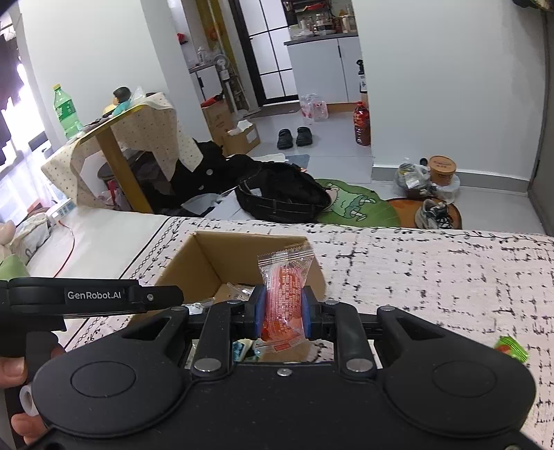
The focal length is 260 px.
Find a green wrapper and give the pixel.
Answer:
(511, 348)

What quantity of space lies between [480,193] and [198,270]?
1311 mm

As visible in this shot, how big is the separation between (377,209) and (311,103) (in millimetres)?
1383

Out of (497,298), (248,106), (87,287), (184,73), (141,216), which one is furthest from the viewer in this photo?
(248,106)

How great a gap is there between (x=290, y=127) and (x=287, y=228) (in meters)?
1.96

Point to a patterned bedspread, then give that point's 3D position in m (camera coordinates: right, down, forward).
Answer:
(433, 263), at (0.190, 0.045, 0.291)

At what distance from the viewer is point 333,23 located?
1.82 m

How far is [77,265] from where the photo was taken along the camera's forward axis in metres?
0.50

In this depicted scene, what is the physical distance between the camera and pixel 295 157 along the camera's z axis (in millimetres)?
1646

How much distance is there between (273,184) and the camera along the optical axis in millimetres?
1058

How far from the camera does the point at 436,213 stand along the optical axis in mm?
819

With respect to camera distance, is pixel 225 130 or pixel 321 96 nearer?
pixel 225 130

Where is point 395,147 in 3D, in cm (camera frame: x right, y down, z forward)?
(54.8, -39.6, 115.4)

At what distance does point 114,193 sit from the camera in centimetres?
122.2

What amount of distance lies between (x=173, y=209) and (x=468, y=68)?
65.54 inches

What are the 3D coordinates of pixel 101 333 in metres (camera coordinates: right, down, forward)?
(-0.301, 0.174, 0.322)

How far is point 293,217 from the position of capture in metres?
1.02

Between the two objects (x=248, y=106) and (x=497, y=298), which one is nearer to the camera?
(x=497, y=298)

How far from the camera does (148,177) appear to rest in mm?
1456
